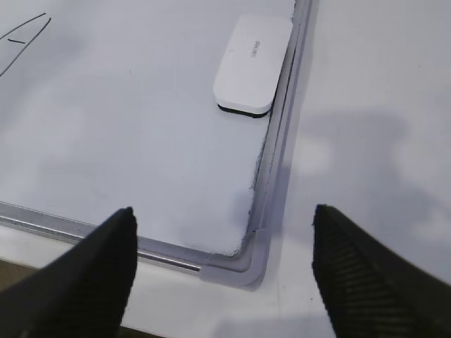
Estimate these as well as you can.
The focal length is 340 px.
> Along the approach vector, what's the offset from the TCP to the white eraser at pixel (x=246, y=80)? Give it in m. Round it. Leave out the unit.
0.25
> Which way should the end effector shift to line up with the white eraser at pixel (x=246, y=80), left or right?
right
